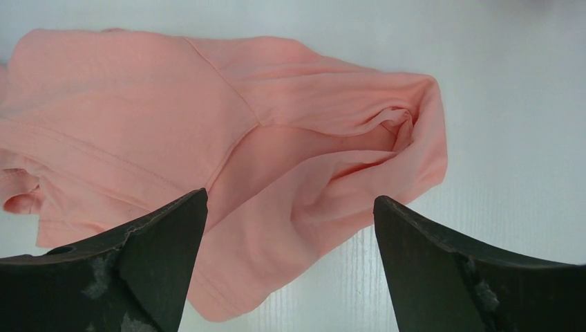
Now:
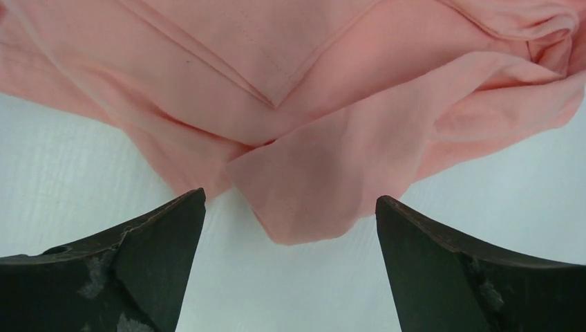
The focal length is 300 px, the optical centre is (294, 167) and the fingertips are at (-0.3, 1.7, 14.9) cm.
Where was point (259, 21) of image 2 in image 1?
[166, 175]
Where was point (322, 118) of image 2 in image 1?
[217, 225]
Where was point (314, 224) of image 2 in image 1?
[233, 305]
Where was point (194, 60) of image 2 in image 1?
[134, 208]
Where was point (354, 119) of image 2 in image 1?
[243, 219]
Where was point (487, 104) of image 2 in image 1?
[347, 185]
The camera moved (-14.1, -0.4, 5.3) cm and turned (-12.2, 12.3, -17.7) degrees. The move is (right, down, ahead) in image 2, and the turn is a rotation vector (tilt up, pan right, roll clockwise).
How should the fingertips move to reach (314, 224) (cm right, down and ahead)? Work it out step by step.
Match in image 1: (233, 305)
Lens distortion: small
Without the rotation = (233, 305) rotated by (12.2, -12.3, 17.7) degrees = (138, 207)
Disparity in x = 138 - 314 = -176 px
Pixels from centre = 138 - 294 = -156 px
Depth = (focal length · move right - pixels from centre · move ahead) / disparity = (300 · (-14.1) - (-156) · 5.3) / (-176) = (-4230 - (-826.8)) / (-176) = -3403.2 / (-176) = 19.3 cm
Right of the camera = (x - centre x) · depth / focal length = (314 - 294) · 19.3 / 300 = 1.3 cm
Down from the camera = (y - centre y) · depth / focal length = (224 - 167) · 19.3 / 300 = 3.7 cm
From the fingertips = (right, down, depth) - fingertips = (1.3, 3.7, 19.3) - (-0.3, 1.7, 14.9) = (1.6, 2.0, 4.4) cm
Would the fingertips close on that exact spot? no
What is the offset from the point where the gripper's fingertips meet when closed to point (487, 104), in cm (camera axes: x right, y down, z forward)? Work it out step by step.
Match in image 1: (347, 185)
Lens distortion: small
Without the rotation = (347, 185) rotated by (12.2, -12.3, 17.7) degrees = (285, 127)
Disparity in x = 285 - 487 = -202 px
Pixels from centre = 285 - 294 = -9 px
Depth = (focal length · move right - pixels from centre · move ahead) / disparity = (300 · (-14.1) - (-9) · 5.3) / (-202) = (-4230 - (-47.7)) / (-202) = -4182.3 / (-202) = 20.7 cm
Right of the camera ≈ 13.5 cm
Down from the camera ≈ -4.4 cm
From the fingertips = (right, down, depth) - fingertips = (13.5, -4.4, 20.7) - (-0.3, 1.7, 14.9) = (13.8, -6.1, 5.8) cm
Would the fingertips close on that exact spot? no
